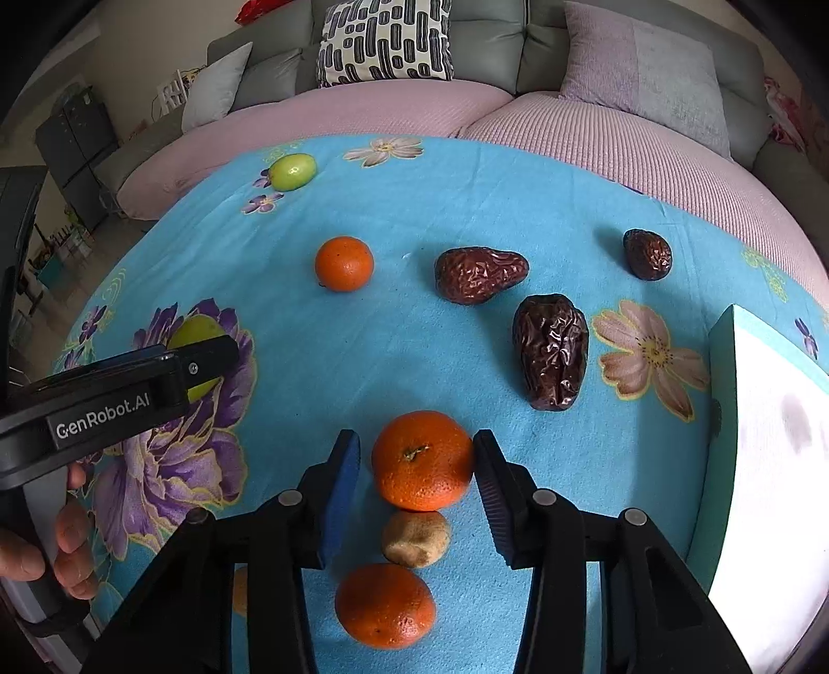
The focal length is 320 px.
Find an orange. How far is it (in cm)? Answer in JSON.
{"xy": [421, 454], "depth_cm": 10.4}
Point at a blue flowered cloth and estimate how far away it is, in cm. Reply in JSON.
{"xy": [326, 361], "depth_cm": 16.0}
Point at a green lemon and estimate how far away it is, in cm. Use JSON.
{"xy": [291, 171], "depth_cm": 25.8}
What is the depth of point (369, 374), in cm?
15.3
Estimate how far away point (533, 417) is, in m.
0.132
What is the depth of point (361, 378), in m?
0.152
